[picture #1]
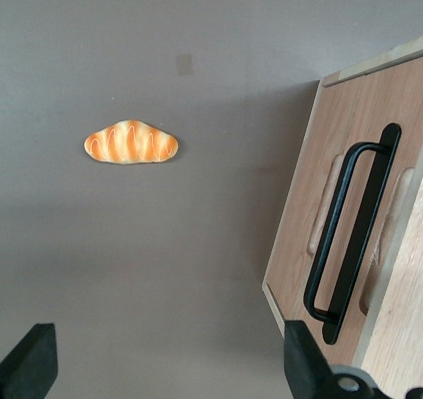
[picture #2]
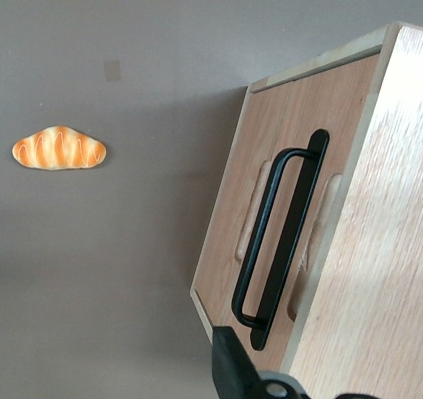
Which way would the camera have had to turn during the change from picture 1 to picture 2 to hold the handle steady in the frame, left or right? Left.
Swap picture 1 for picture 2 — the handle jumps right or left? Left.
